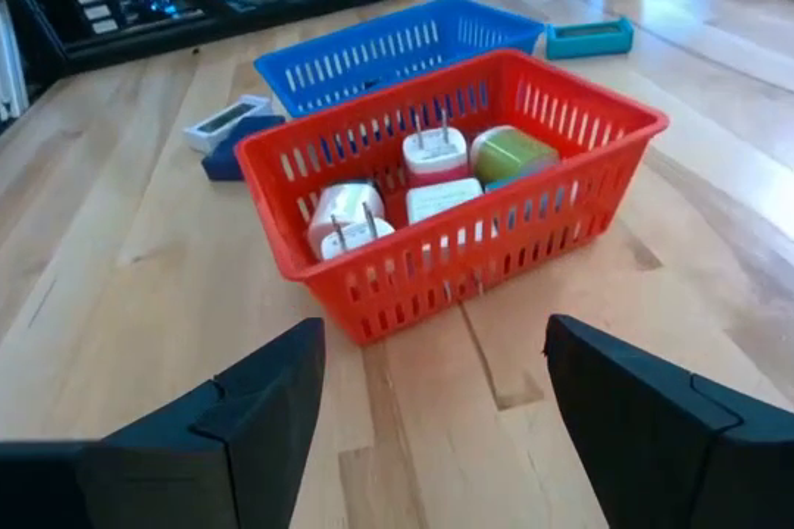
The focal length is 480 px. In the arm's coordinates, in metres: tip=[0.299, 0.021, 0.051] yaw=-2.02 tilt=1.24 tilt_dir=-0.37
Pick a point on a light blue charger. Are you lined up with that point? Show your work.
Light blue charger: at (587, 38)
Where the gripper would land if lowered vertically: (480, 477)
Offset right in the picture ~ 0.122 m
Offset up in the picture ~ 0.312 m
Picture right, in the arm's axes = (cos(yaw), sin(yaw)) = (cos(-2.02), sin(-2.02)) = (-0.434, -0.901)
Picture up, in the arm's axes = (-sin(yaw), cos(yaw)) = (0.901, -0.434)
Move = offset right * picture right + offset up * picture up = 0.122 * (-0.434, -0.901) + 0.312 * (0.901, -0.434) = (0.228, -0.245) m
New position = tip + move = (0.299, 0.021) + (0.228, -0.245) = (0.527, -0.224) m
Distance to move = sqrt(0.228**2 + (-0.245)**2) = 0.335 m
Lined up (within 0.02 m)? 0.335 >= 0.02, so no
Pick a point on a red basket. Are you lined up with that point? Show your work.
Red basket: at (381, 287)
Where the gripper would land if lowered vertically: (480, 477)
Offset right in the picture ~ -0.024 m
Offset up in the picture ~ 0.055 m
Picture right, in the arm's axes = (cos(yaw), sin(yaw)) = (cos(-2.02), sin(-2.02)) = (-0.434, -0.901)
Picture up, in the arm's axes = (-sin(yaw), cos(yaw)) = (0.901, -0.434)
Move = offset right * picture right + offset up * picture up = -0.024 * (-0.434, -0.901) + 0.055 * (0.901, -0.434) = (0.060, -0.002) m
New position = tip + move = (0.299, 0.021) + (0.060, -0.002) = (0.359, 0.019) m
Distance to move = sqrt(0.060**2 + (-0.002)**2) = 0.060 m
Lined up (within 0.02 m)? 0.060 >= 0.02, so no
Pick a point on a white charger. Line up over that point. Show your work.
White charger: at (208, 132)
Where the gripper would land if lowered vertically: (480, 477)
Offset right in the picture ~ -0.172 m
Offset up in the picture ~ 0.271 m
Picture right, in the arm's axes = (cos(yaw), sin(yaw)) = (cos(-2.02), sin(-2.02)) = (-0.434, -0.901)
Picture up, in the arm's axes = (-sin(yaw), cos(yaw)) = (0.901, -0.434)
Move = offset right * picture right + offset up * picture up = -0.172 * (-0.434, -0.901) + 0.271 * (0.901, -0.434) = (0.319, 0.037) m
New position = tip + move = (0.299, 0.021) + (0.319, 0.037) = (0.618, 0.058) m
Distance to move = sqrt(0.319**2 + 0.037**2) = 0.321 m
Already lined up (within 0.02 m)? 0.321 >= 0.02, so no
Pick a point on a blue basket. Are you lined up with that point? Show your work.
Blue basket: at (397, 46)
Where the gripper would land if lowered vertically: (480, 477)
Offset right in the picture ~ -0.018 m
Offset up in the picture ~ 0.295 m
Picture right, in the arm's axes = (cos(yaw), sin(yaw)) = (cos(-2.02), sin(-2.02)) = (-0.434, -0.901)
Picture up, in the arm's axes = (-sin(yaw), cos(yaw)) = (0.901, -0.434)
Move = offset right * picture right + offset up * picture up = -0.018 * (-0.434, -0.901) + 0.295 * (0.901, -0.434) = (0.274, -0.112) m
New position = tip + move = (0.299, 0.021) + (0.274, -0.112) = (0.573, -0.091) m
Distance to move = sqrt(0.274**2 + (-0.112)**2) = 0.296 m
Lined up (within 0.02 m)? 0.296 >= 0.02, so no
